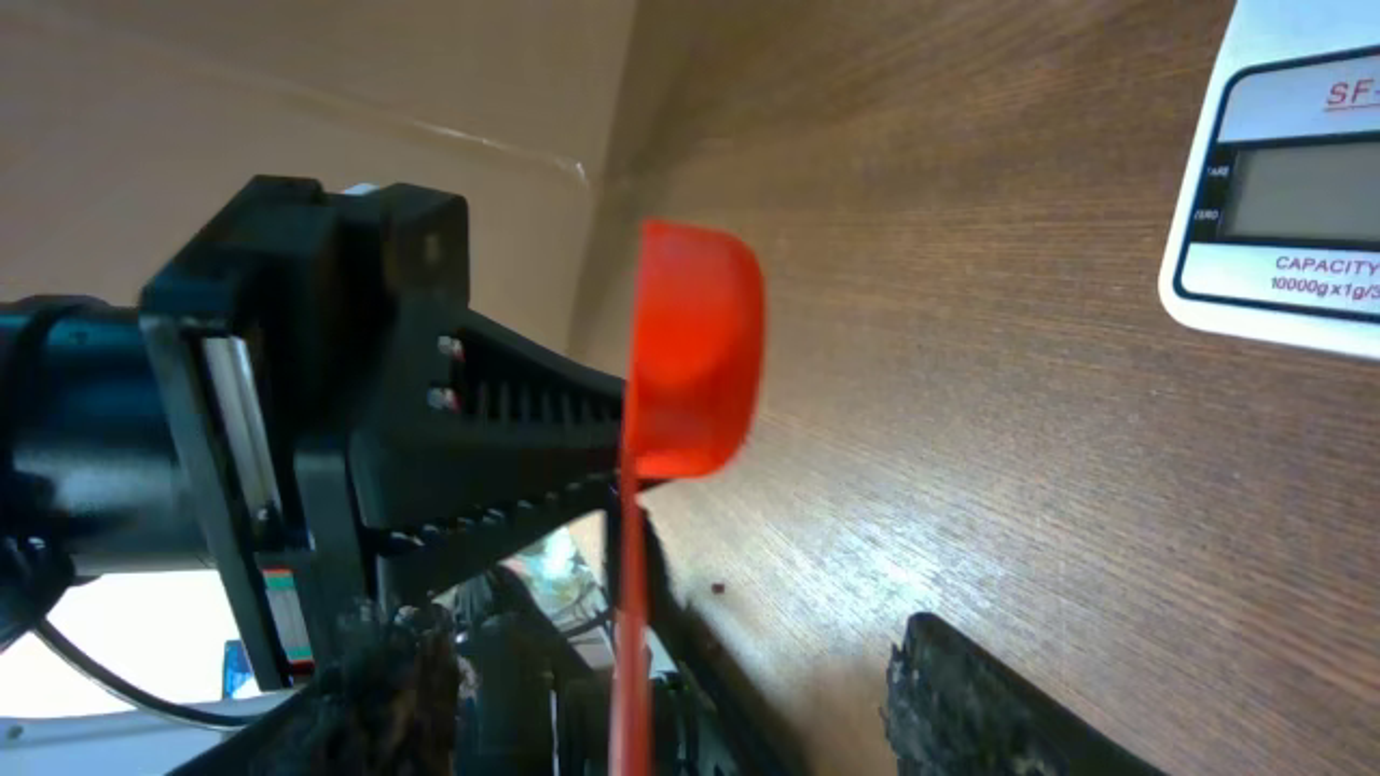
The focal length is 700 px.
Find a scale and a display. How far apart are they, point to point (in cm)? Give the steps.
Scale: at (1273, 251), depth: about 16.2 cm
Display: at (1305, 186), depth: about 15.7 cm
Gap across the image: about 1.4 cm
Depth gap = 16.2 - 15.7 = 0.5 cm
Total distance = sqrt(gap across the image^2 + depth gap^2) = sqrt(1.4^2 + 0.5^2) = 1.5 cm
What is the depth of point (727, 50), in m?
0.544
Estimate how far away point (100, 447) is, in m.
0.122
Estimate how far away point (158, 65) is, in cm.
69.8
